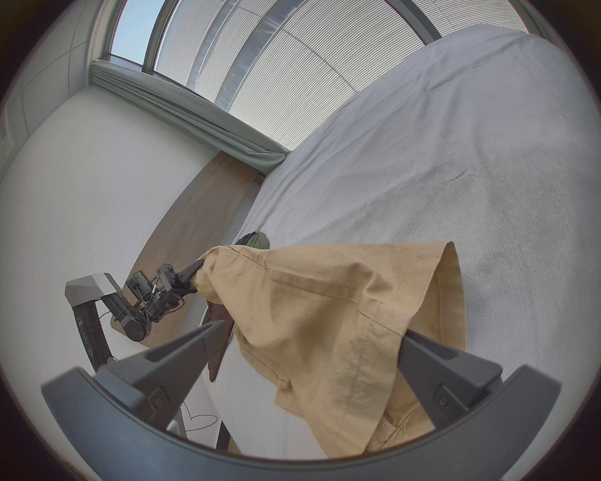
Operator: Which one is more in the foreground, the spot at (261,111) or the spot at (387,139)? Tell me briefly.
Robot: The spot at (387,139) is nearer the lens.
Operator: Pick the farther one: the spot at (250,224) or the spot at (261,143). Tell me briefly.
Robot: The spot at (261,143), it's more distant.
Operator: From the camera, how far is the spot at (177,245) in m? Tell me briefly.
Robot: Somewhere near 0.834 meters.
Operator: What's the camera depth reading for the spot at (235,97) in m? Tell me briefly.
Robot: That's 0.914 meters.
